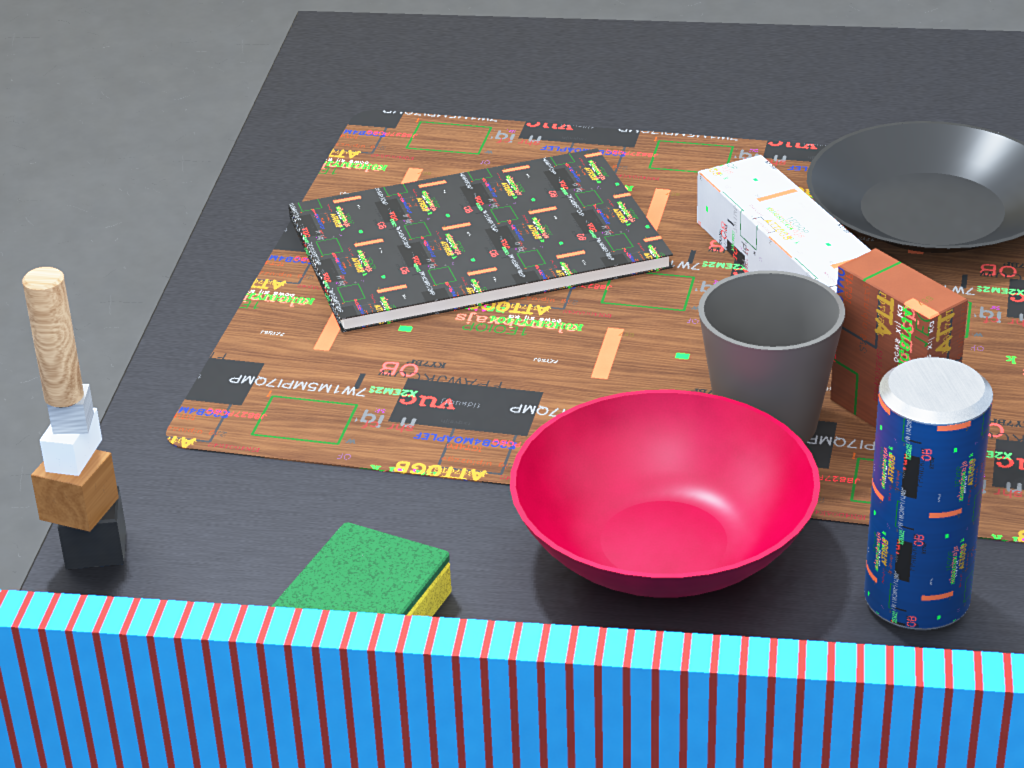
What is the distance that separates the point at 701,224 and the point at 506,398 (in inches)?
8.76

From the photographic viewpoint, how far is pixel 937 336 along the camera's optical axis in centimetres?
119.4

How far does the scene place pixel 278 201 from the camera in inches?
58.59

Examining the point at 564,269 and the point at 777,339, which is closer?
the point at 777,339

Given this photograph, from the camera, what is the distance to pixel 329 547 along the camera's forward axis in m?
1.144

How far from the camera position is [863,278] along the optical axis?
1.216 m

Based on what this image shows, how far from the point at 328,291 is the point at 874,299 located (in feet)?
1.140

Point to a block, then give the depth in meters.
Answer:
(70, 449), 1.136 meters

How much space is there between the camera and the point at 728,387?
4.003ft

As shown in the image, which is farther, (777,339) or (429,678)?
(777,339)

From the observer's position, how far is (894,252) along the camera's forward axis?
55.45 inches

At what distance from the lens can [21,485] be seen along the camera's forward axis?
7.745 feet

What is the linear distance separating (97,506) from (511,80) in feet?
1.910

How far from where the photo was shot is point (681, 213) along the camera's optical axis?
145.6 centimetres

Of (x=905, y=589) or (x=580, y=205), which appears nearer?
(x=905, y=589)

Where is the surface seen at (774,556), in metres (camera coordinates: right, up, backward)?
(0.130, -0.085, -1.109)

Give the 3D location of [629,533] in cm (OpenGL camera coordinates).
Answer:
(6.2, -7.9, -118.0)

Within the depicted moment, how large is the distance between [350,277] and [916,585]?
0.446 metres
